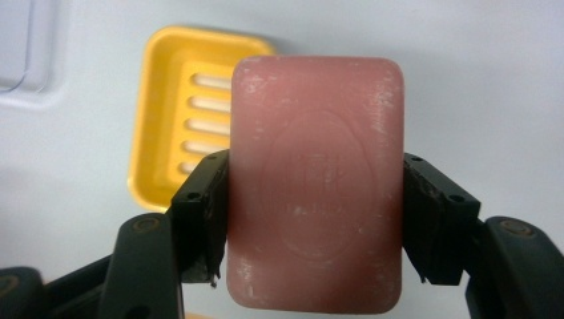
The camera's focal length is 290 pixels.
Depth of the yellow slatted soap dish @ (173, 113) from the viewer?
about 21.9 centimeters
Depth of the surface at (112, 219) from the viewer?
about 24.6 centimeters
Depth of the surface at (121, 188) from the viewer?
about 24.2 centimeters
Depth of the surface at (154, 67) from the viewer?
about 20.0 centimeters
